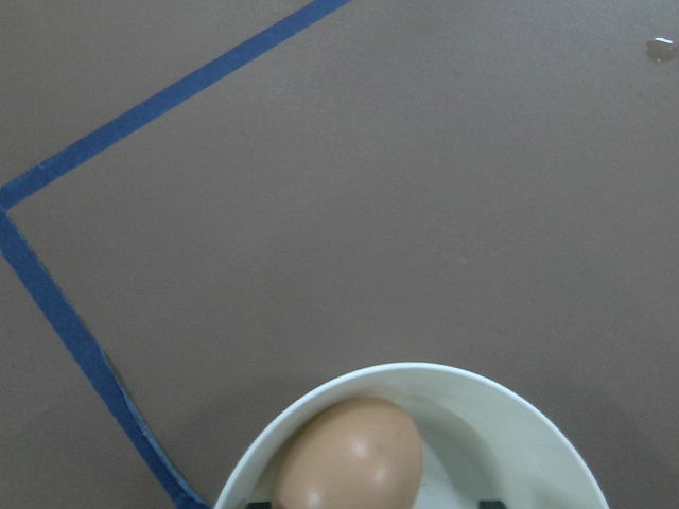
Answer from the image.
Tell me how far into the scene point (x=333, y=479) sits, measured from the camera. Depth: 0.148 metres.
Tell me how far into the scene point (x=223, y=383) sits, measured from the camera. Depth: 0.190 metres.
Tell me how far into the scene point (x=564, y=121) sits, measured from the camera. Depth: 0.238 metres.
Tell me how far into the scene point (x=276, y=301) sits, measured from the camera. Depth: 0.200 metres.
Tell me how far into the scene point (x=521, y=195) sits, measured from the camera. Depth: 0.225 metres.
Tell me how far into the scene point (x=539, y=256) sits, measured from the camera. Depth: 0.218 metres.
